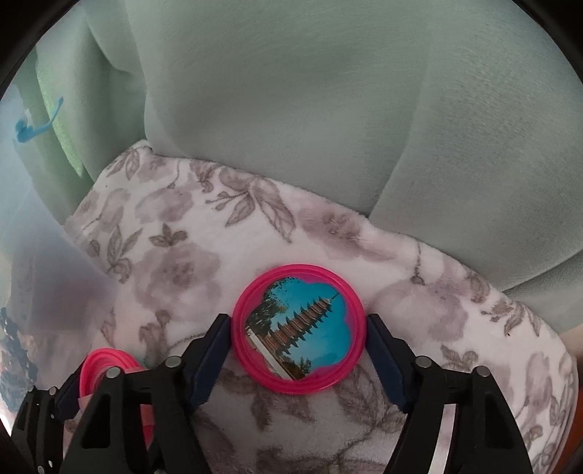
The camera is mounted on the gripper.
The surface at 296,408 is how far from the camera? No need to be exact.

About 9 cm.

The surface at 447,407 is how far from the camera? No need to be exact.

About 8 cm.

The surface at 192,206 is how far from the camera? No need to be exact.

About 17 cm.

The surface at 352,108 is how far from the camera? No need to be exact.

About 8 cm.

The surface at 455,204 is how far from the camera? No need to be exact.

About 8 cm.

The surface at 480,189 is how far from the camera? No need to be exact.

About 6 cm.

